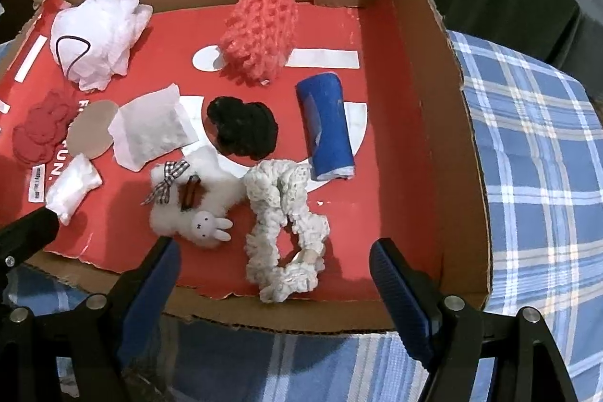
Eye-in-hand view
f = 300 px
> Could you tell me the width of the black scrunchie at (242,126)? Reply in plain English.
The black scrunchie at (242,126) is roughly 42mm across.
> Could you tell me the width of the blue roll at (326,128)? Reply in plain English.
The blue roll at (326,128) is roughly 26mm across.
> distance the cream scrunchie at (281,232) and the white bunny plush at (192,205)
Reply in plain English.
The distance from the cream scrunchie at (281,232) to the white bunny plush at (192,205) is 53mm.
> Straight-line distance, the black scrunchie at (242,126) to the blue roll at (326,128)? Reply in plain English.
A string stretched from the black scrunchie at (242,126) to the blue roll at (326,128) would measure 51mm.
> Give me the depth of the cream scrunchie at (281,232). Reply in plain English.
The estimated depth of the cream scrunchie at (281,232) from the camera is 167mm.
